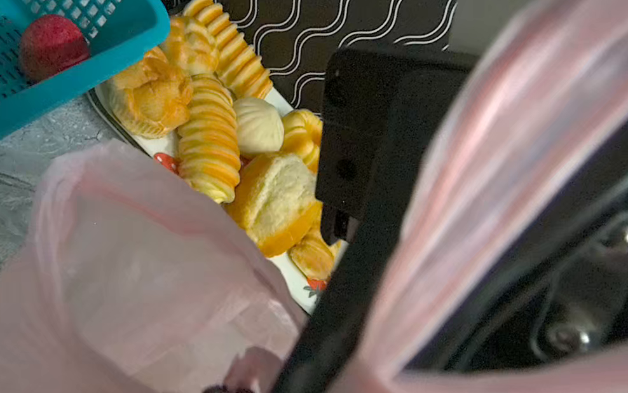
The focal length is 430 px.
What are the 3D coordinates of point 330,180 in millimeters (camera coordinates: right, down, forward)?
(4, -5, 136)

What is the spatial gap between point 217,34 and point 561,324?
0.490 metres

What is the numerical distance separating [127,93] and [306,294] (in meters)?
0.270

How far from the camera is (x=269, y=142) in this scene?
49.1cm

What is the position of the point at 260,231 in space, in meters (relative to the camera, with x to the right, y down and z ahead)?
(-0.056, 0.031, 0.419)

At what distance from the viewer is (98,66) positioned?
0.848ft

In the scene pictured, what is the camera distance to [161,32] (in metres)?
0.325

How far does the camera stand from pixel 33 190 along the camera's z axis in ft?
0.963

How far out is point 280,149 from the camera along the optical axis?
0.516 m

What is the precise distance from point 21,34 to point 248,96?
0.270 metres

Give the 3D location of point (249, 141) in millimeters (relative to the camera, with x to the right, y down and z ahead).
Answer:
(-76, -59, 475)

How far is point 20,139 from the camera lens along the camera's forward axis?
300 millimetres

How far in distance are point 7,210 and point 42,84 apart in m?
0.109

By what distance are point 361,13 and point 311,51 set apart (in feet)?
0.251

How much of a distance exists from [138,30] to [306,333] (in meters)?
0.347

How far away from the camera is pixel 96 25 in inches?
13.38

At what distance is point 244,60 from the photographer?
20.62 inches

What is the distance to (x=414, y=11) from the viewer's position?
50.3 cm
